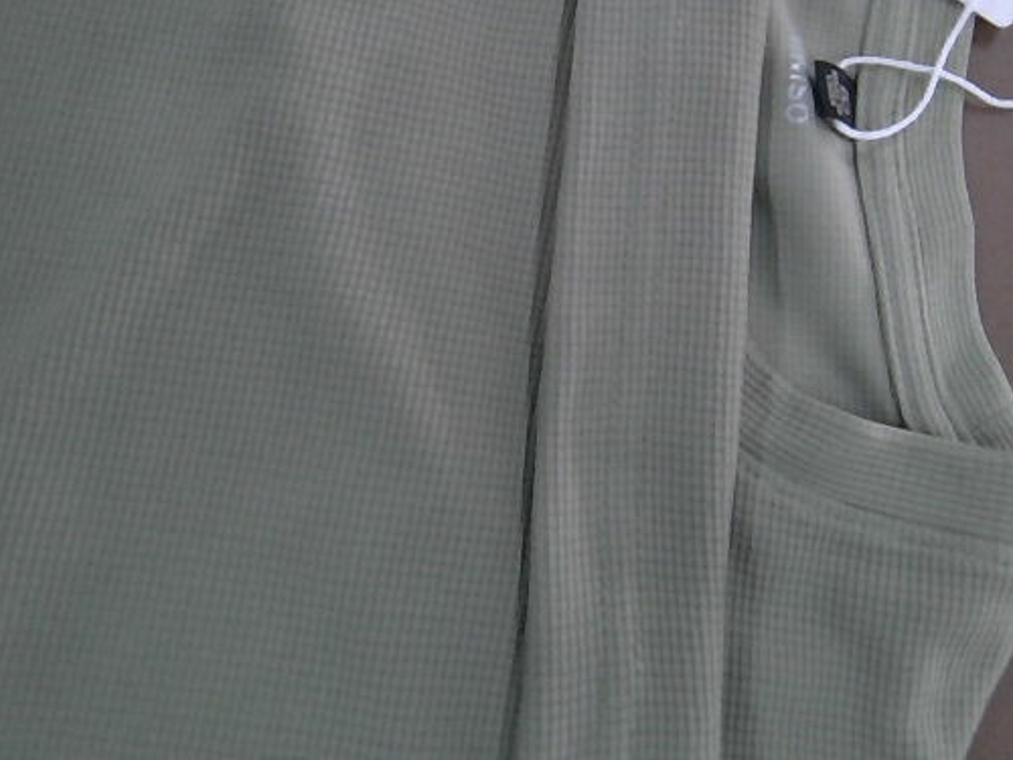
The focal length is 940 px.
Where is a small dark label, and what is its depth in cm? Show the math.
Pixel: (833, 86)
Endpoints: (834, 65), (834, 118)
Size in the image = 118 - 65 = 53 px
True size ~ 1.3 cm
Depth = focal length * true size / size in the image = 940 * 1.3 / 53 = 23.1 cm
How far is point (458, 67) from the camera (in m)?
0.21
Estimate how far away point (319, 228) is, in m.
0.20
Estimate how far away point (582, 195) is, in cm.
20.5
